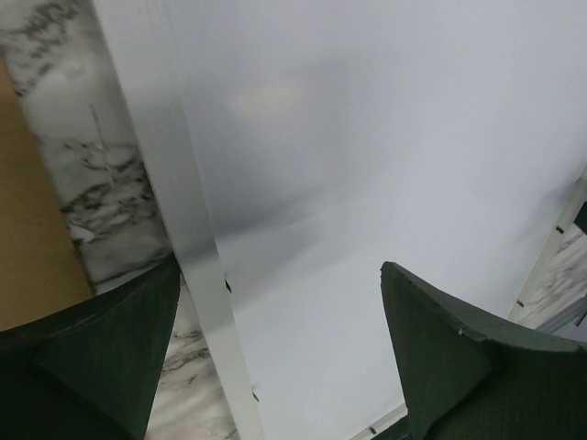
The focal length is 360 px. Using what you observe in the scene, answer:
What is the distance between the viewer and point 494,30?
166mm

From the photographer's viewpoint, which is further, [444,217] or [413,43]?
[444,217]

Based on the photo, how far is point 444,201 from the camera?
0.22m

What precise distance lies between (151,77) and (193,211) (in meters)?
0.05

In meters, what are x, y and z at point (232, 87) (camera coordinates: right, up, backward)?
(-0.022, 0.046, -0.121)

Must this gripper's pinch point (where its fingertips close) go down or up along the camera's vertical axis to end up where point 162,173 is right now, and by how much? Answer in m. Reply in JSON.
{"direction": "up", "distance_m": 0.035}

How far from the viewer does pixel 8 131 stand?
97mm

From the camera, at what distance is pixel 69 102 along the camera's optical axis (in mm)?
101

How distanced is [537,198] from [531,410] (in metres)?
0.28

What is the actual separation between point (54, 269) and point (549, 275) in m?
0.51

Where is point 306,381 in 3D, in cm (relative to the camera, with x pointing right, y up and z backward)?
(0.7, -11.4, -26.0)

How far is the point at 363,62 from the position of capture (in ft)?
0.46

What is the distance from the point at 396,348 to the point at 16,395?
0.353 ft

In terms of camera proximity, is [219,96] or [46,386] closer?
[46,386]

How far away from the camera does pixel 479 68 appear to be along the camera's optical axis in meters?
0.17

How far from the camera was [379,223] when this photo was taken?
0.20 metres

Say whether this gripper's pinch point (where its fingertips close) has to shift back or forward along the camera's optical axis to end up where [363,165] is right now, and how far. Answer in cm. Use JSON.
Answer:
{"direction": "forward", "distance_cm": 2.1}

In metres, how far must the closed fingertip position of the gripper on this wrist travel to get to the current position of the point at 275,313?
0.06

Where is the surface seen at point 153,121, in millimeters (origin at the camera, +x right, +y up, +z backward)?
(-43, 31, -107)

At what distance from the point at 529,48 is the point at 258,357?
0.23 meters

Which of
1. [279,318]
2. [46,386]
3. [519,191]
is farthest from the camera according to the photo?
[519,191]

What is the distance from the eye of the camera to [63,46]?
0.09m

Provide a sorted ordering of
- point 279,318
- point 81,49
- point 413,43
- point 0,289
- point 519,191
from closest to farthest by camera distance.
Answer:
point 81,49, point 0,289, point 413,43, point 279,318, point 519,191

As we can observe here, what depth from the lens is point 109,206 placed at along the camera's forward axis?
0.12m

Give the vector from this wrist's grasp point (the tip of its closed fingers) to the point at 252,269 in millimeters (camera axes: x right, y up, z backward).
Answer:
(-14, -2, -22)

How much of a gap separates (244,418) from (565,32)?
0.29 m

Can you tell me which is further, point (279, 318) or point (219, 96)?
point (279, 318)
